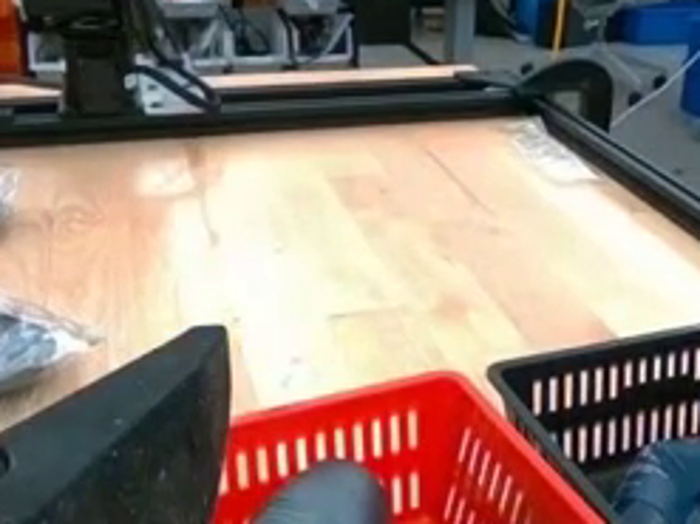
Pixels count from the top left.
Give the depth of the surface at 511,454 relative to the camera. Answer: roughly 11.7in
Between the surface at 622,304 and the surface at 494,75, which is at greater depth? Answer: the surface at 494,75
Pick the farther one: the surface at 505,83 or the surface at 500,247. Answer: the surface at 505,83
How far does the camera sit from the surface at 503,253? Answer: roughly 21.7in
